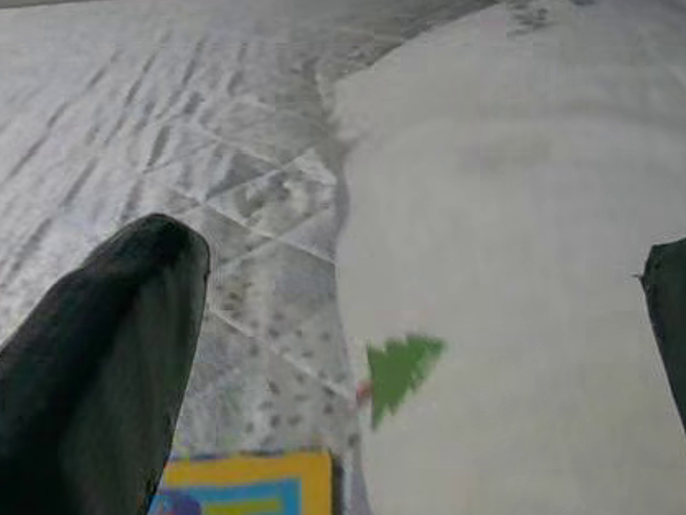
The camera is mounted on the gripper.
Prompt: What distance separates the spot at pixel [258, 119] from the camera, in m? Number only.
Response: 0.796

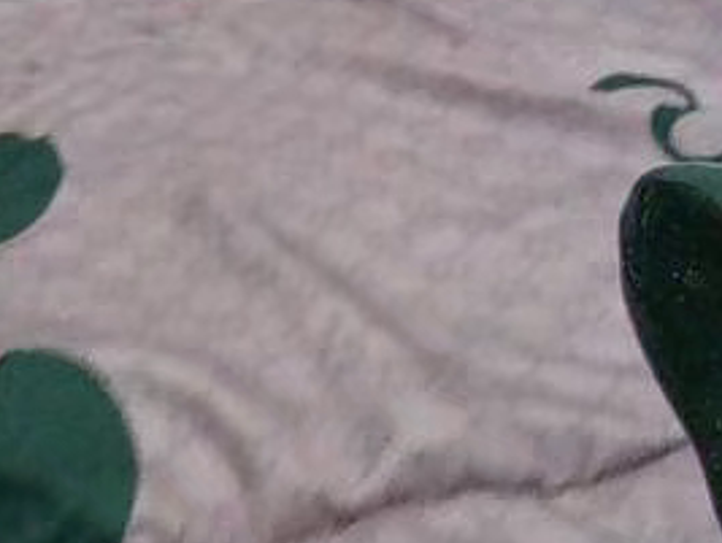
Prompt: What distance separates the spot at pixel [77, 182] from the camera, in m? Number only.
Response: 0.455

